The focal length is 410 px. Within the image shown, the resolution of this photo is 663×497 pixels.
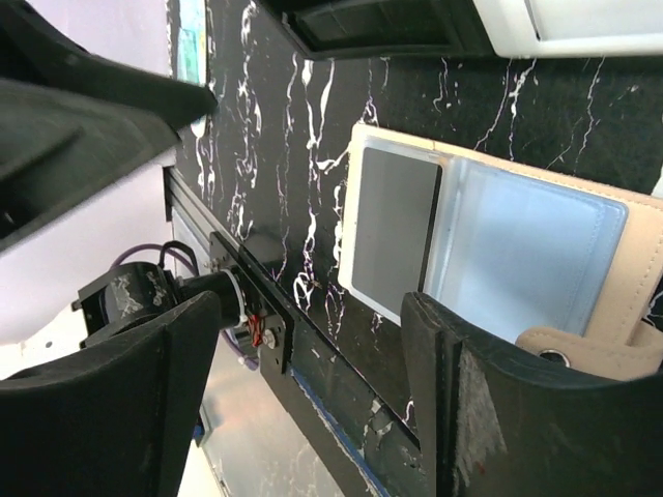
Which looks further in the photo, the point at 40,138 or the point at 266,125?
the point at 266,125

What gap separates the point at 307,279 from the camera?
12.83 inches

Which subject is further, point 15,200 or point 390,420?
point 390,420

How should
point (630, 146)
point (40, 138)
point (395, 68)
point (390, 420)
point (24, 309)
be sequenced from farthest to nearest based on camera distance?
1. point (24, 309)
2. point (390, 420)
3. point (395, 68)
4. point (40, 138)
5. point (630, 146)

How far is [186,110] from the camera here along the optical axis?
0.238m

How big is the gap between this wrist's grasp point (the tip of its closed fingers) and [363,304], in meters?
0.124

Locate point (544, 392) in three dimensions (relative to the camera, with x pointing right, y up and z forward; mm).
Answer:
(27, -18, 51)

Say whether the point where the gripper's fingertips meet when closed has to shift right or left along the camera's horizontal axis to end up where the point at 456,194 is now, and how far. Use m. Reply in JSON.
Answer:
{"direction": "right", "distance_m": 0.063}

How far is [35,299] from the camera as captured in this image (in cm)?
61.2

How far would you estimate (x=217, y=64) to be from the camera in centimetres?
40.2

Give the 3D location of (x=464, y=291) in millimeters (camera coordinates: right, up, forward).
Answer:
(61, -18, 188)

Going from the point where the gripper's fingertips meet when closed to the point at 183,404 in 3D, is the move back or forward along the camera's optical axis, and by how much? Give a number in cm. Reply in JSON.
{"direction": "back", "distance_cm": 4.2}

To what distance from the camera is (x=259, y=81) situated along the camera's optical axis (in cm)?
33.3

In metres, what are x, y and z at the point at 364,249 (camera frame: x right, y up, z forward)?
(0.019, 0.002, 0.238)

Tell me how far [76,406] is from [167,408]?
1.47 inches

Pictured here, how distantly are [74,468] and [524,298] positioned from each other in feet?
0.511

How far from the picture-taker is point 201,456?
2.774ft

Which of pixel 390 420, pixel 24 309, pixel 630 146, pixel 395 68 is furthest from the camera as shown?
pixel 24 309

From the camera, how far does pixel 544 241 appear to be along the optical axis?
0.153 metres

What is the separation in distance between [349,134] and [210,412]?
2.034 feet

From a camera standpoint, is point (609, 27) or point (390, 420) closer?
point (609, 27)

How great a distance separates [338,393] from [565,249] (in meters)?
0.224

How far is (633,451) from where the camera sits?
1.63 inches

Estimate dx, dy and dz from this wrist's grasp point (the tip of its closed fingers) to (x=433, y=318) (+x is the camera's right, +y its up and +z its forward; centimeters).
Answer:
(3.5, -0.1, -4.0)

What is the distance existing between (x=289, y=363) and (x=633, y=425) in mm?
363

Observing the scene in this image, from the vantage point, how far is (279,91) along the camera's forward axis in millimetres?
310
